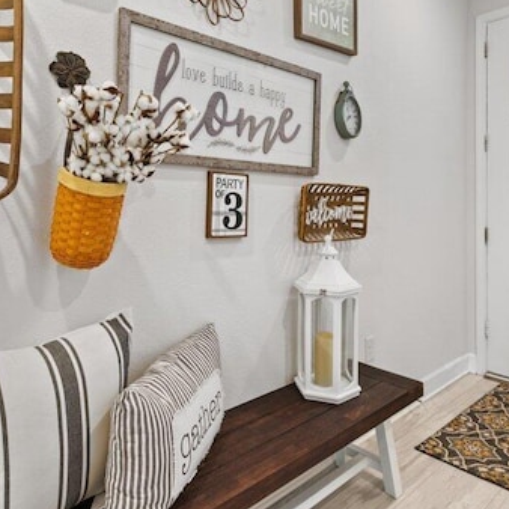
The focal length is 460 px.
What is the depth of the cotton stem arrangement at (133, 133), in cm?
106.3
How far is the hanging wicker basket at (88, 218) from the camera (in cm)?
111.6
